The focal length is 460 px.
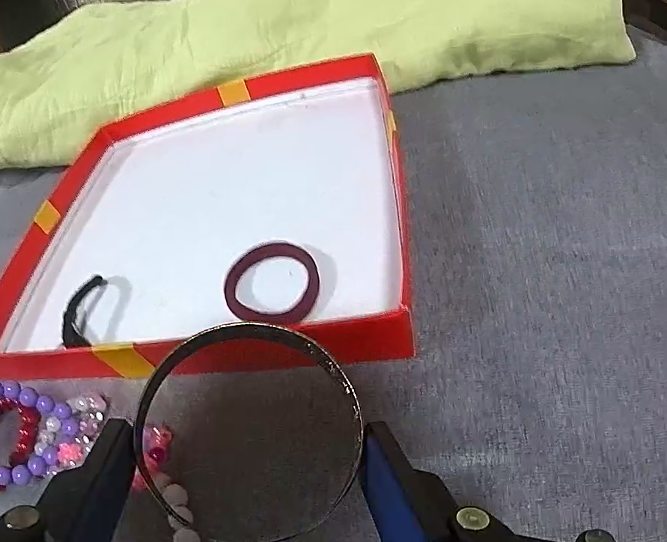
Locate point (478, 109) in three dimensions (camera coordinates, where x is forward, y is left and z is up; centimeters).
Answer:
(31.8, -11.2, 11.9)

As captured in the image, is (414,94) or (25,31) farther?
(25,31)

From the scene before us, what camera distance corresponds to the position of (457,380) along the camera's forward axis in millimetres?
172

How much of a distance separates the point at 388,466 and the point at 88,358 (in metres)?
0.162

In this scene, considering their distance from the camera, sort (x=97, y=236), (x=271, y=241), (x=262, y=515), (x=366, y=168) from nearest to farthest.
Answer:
(x=262, y=515), (x=271, y=241), (x=366, y=168), (x=97, y=236)

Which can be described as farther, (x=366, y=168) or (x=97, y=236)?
(x=97, y=236)

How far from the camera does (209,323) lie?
0.215 meters

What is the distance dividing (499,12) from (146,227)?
32.5 centimetres

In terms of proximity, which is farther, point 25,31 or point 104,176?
point 25,31

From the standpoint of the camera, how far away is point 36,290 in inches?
10.94

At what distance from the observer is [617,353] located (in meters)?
0.164

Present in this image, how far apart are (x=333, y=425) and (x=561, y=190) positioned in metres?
0.183

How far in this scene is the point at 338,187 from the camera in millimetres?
266

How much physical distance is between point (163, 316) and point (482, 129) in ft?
0.784

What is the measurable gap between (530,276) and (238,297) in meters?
0.140

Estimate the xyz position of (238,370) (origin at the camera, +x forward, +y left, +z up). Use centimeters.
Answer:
(19.4, 4.1, -4.4)

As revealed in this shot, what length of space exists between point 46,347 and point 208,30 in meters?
0.313

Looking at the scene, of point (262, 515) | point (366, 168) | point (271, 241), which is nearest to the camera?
point (262, 515)

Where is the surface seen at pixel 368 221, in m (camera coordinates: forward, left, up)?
(0.240, -0.019, 0.026)

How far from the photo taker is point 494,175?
10.15 inches

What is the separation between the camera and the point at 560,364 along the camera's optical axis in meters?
0.167

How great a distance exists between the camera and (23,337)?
247mm

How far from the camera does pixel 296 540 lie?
0.138 meters
